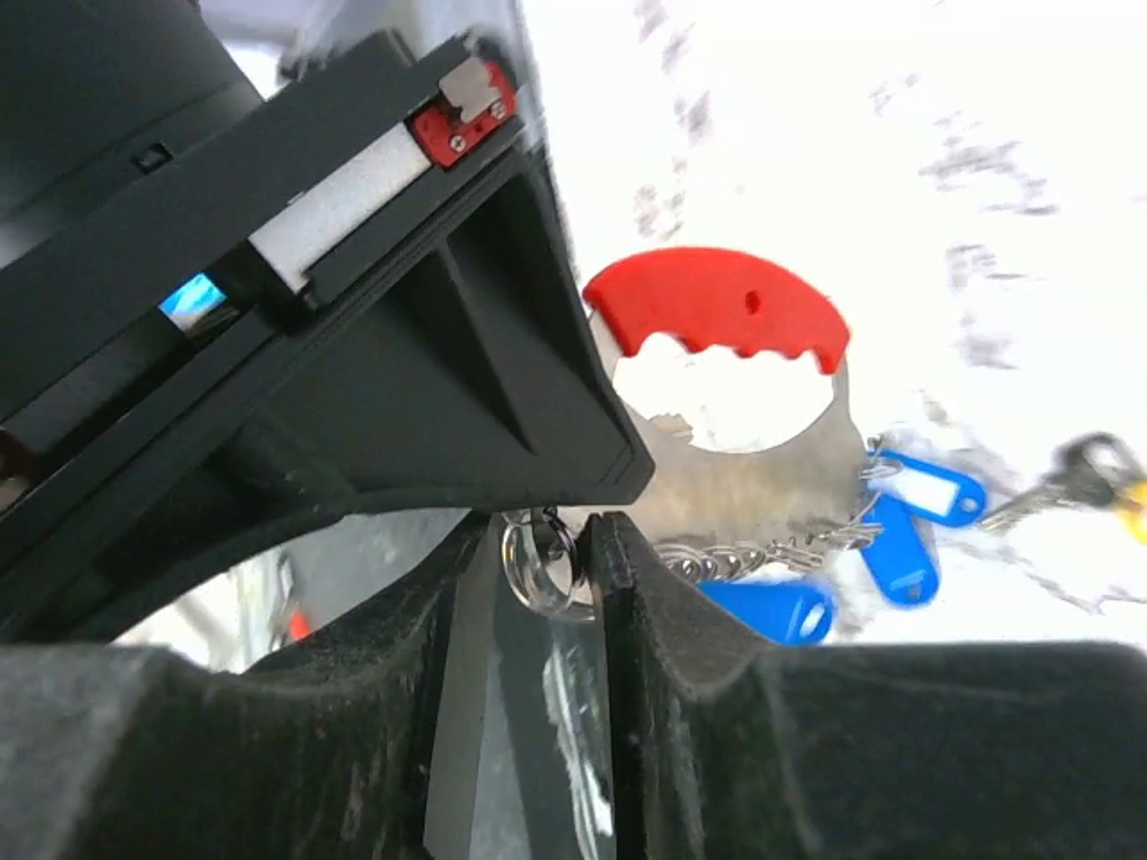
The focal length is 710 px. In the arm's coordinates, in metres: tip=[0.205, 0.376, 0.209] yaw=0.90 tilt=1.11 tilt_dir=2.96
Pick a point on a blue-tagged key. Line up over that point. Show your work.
Blue-tagged key: at (938, 493)
Where the gripper would land: (544, 519)
Error right in the image ≈ 0.027 m
Error up in the image ≈ -0.002 m
Image right, in the arm's axes = (cos(yaw), sin(yaw)) = (cos(0.90), sin(0.90)) = (0.622, 0.783)
Image up, in the arm's axes = (-sin(yaw), cos(yaw)) = (-0.783, 0.622)
Move = error right · image right + error up · image up = 0.027 · (0.622, 0.783) + (-0.002) · (-0.783, 0.622) = (0.018, 0.020) m
Target = tip + move = (0.205, 0.376) + (0.018, 0.020) = (0.223, 0.396) m
Length of the move = √(0.018² + 0.020²) = 0.027 m
Lined up to begin with (within 0.02 m)? 0.027 ≥ 0.02, so no
